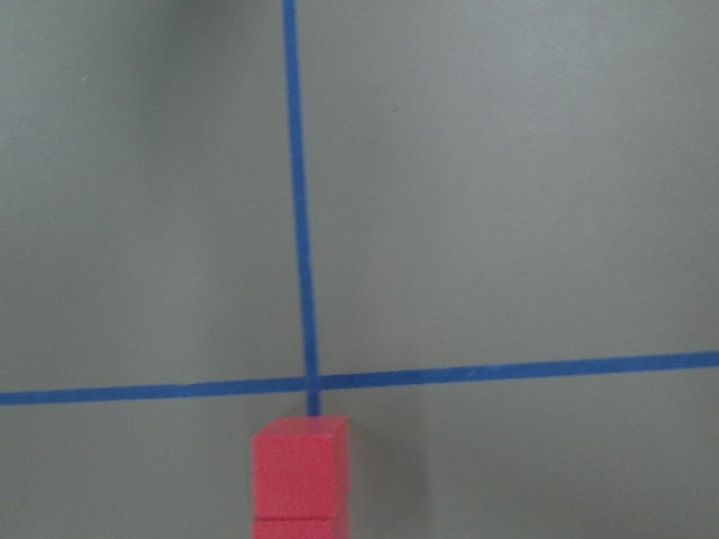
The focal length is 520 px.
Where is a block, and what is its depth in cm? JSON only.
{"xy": [300, 455], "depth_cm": 31.4}
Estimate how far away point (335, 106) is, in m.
0.38
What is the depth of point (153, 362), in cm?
38.6
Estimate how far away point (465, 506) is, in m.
0.34
